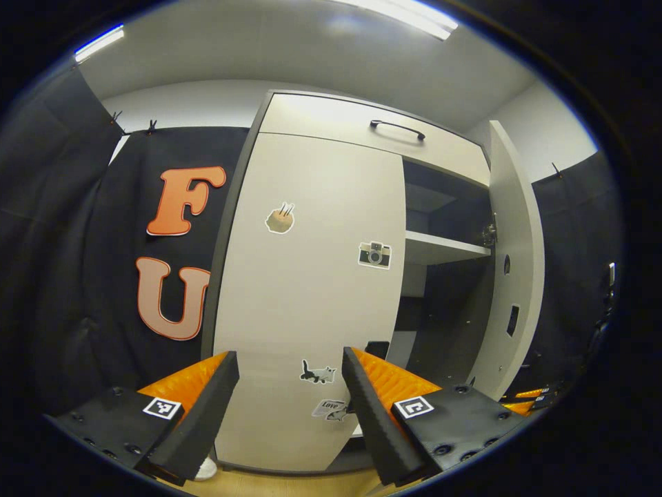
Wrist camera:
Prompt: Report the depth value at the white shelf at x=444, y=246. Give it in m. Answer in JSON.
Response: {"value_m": 0.390}

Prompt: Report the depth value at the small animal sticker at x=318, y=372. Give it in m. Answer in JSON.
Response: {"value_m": 0.265}

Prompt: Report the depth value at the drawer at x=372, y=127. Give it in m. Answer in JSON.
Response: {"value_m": 0.373}

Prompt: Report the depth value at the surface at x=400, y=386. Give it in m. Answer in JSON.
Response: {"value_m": 0.093}

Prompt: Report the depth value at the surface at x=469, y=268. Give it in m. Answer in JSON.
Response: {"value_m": 0.456}

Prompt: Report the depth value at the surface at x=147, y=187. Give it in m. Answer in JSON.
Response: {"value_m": 0.611}

